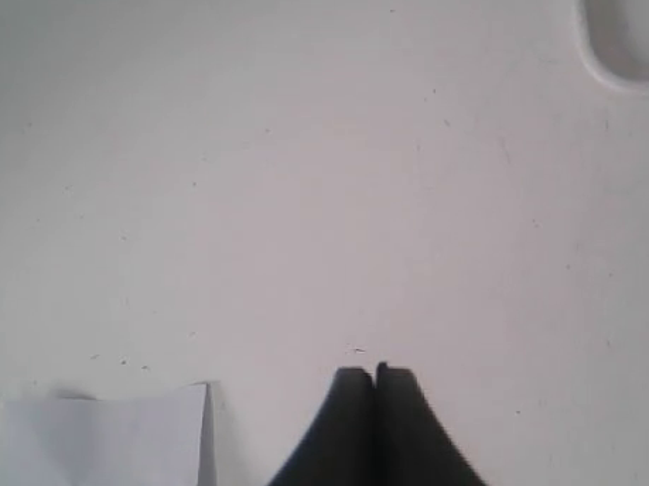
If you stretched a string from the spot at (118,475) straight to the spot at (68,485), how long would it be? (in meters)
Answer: 0.024 meters
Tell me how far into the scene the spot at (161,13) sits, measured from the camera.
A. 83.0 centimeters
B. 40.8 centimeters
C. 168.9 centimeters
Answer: B
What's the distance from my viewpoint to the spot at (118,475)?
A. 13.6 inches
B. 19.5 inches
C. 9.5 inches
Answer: A
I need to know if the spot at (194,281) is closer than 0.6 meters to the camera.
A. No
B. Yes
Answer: B
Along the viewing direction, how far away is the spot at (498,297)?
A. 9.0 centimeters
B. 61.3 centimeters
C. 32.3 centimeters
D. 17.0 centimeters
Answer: C
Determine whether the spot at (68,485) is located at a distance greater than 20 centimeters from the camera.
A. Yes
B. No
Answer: A
